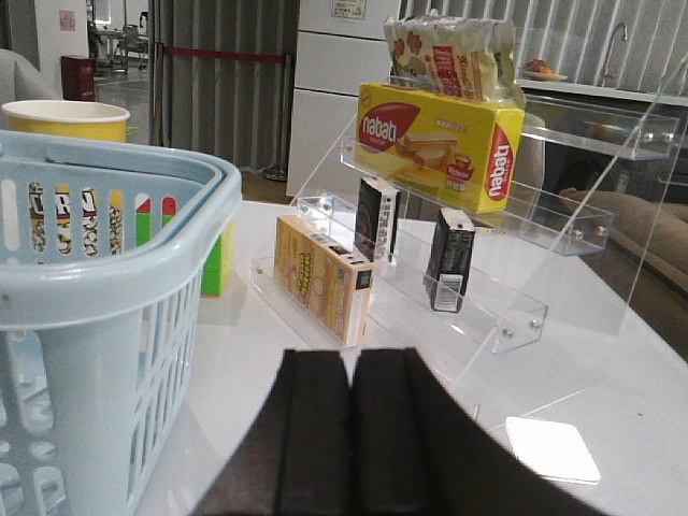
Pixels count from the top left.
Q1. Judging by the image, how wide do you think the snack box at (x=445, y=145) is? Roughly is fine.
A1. 9 centimetres

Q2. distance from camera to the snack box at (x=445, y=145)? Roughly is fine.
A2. 48 centimetres

